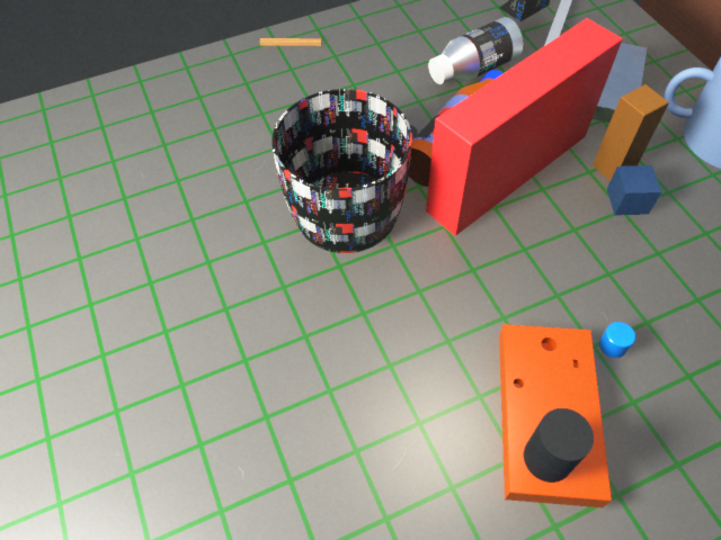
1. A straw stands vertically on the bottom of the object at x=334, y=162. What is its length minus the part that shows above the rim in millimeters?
104 millimetres
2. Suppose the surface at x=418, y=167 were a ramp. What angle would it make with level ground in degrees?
90°
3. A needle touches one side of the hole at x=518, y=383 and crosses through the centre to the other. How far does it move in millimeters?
9 millimetres
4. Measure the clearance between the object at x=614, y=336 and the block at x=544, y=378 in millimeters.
13 millimetres
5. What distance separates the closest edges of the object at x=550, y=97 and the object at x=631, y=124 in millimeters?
31 millimetres
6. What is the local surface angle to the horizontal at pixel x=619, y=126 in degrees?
90°
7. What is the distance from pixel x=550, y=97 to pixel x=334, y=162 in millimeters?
225 millimetres
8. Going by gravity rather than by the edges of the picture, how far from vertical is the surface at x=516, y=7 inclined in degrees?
0°
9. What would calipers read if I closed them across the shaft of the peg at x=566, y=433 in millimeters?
38 millimetres
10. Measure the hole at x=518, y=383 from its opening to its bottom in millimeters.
11 millimetres
